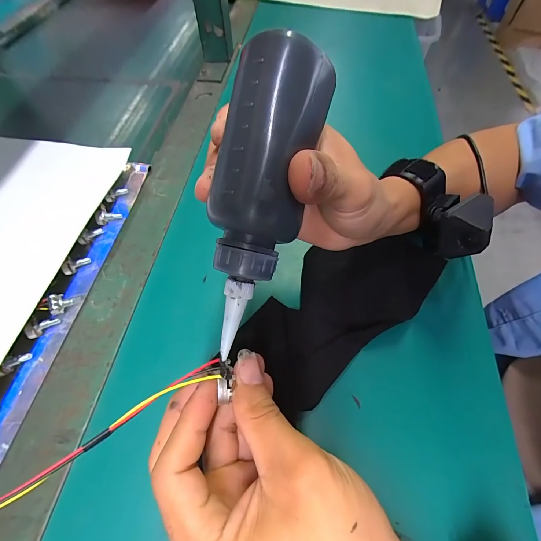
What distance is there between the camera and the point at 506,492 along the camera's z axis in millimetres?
196

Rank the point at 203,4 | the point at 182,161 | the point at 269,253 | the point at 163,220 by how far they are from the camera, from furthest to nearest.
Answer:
the point at 203,4 > the point at 182,161 > the point at 163,220 > the point at 269,253

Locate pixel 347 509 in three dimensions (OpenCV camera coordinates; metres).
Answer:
(0.029, 0.091, 0.112)

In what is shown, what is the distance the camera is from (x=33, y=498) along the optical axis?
195 millimetres

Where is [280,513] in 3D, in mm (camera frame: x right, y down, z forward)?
(4, 91, 110)

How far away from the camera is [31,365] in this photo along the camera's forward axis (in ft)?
0.82

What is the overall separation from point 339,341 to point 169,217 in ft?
0.70

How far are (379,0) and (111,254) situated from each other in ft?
2.47

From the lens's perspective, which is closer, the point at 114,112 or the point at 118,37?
the point at 114,112

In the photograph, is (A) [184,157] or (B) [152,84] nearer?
(A) [184,157]

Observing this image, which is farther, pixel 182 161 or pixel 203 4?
pixel 203 4

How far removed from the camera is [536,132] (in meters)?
0.25

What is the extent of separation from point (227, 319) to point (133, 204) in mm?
249

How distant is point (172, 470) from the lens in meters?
0.12

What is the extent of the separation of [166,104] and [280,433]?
0.48m

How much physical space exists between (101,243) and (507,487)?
39.7 cm

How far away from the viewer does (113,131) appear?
1.340 feet

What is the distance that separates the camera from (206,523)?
0.11 meters

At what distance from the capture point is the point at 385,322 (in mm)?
239

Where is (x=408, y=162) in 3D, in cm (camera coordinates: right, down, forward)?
(11.0, -8.6, 23.4)

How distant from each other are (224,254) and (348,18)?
26.95 inches

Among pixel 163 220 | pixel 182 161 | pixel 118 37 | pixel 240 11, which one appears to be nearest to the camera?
pixel 163 220

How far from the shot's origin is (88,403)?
0.22 metres
